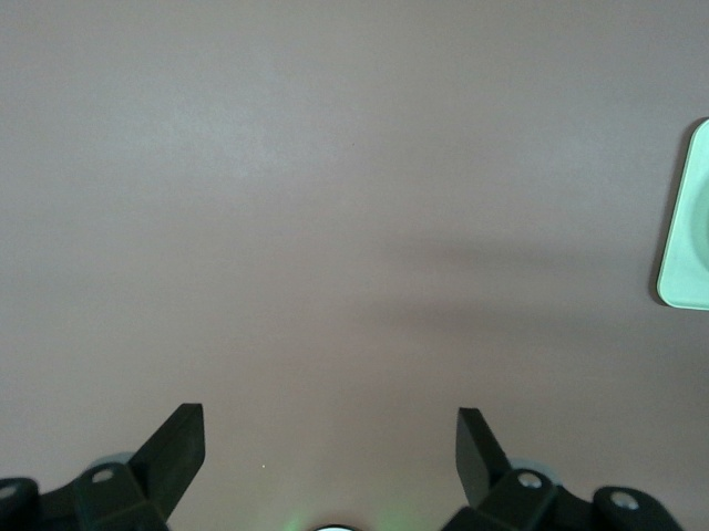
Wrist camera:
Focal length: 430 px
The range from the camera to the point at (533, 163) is 0.590 metres.
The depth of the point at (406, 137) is 0.585 metres.
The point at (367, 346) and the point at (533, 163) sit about 0.352 metres from each other.
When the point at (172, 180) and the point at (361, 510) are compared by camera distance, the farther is the point at (361, 510).
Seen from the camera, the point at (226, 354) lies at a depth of 0.645 metres.
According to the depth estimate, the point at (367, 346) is 0.641 metres from the camera.
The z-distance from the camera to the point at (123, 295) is 0.630 metres.
